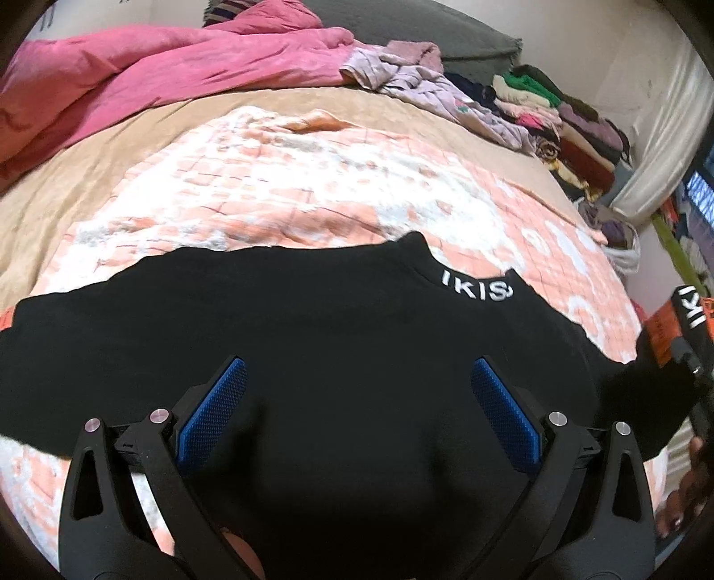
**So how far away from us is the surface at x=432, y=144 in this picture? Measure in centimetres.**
49.6 centimetres from the camera.

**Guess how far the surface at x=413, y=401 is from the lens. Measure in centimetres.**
Estimated at 16.4 centimetres.

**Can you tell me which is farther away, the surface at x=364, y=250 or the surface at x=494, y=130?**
The surface at x=494, y=130 is more distant.

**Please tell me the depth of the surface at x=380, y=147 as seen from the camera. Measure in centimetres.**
39.5 centimetres from the camera.

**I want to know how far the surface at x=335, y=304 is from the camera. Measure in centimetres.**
It's about 18.9 centimetres away.

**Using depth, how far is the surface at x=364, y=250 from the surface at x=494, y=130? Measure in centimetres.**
About 78.6 centimetres apart.

